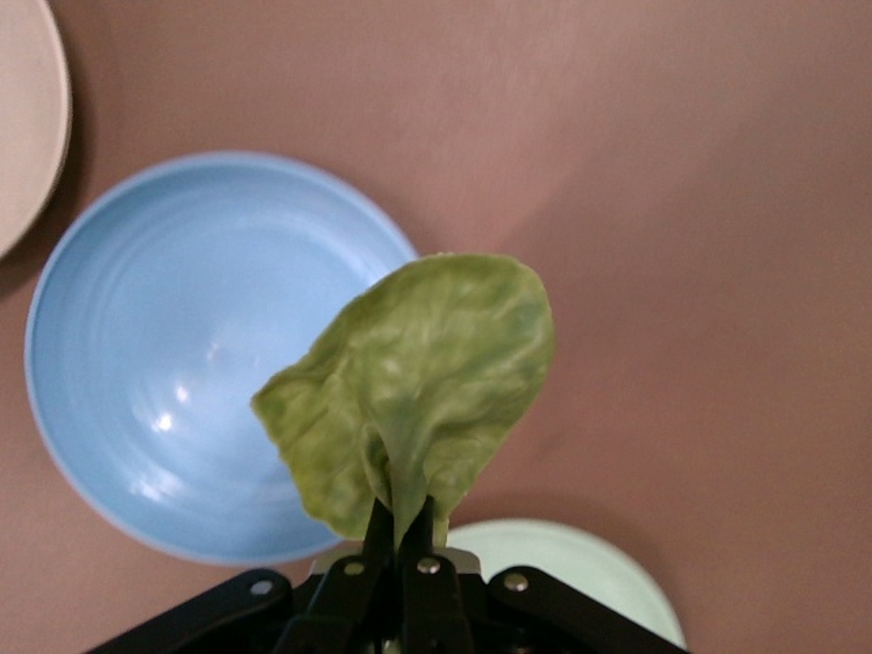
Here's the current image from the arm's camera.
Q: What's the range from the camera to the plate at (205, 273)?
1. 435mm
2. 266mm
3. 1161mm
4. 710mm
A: 2.
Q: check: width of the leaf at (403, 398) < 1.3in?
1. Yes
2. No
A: 2.
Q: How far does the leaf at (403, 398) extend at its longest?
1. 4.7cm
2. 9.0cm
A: 2.
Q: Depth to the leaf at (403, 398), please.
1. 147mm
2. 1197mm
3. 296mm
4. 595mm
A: 1.
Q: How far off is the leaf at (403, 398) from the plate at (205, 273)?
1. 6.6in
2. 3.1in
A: 1.
